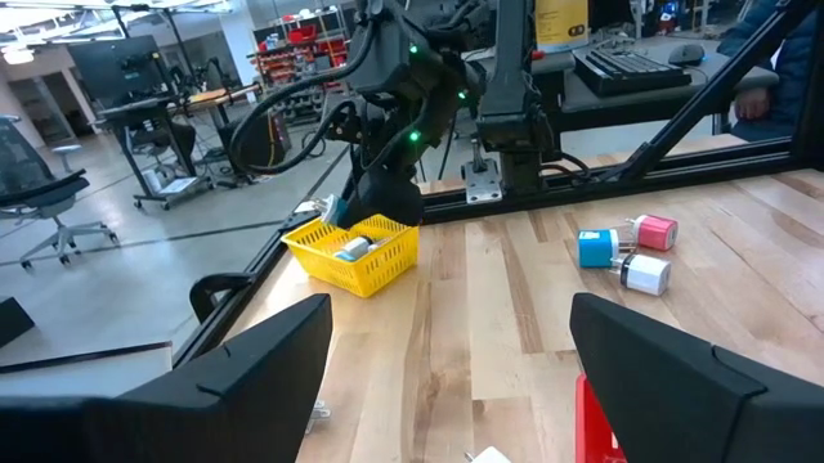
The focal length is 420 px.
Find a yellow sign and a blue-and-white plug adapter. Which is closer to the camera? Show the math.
Yellow sign: at (564, 36), depth ≈ 86.1 cm
Blue-and-white plug adapter: at (601, 246), depth ≈ 41.3 cm
Depths: 41.3 < 86.1
Answer: blue-and-white plug adapter
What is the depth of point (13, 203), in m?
3.157
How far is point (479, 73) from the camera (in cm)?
43.2
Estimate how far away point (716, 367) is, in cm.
6.5
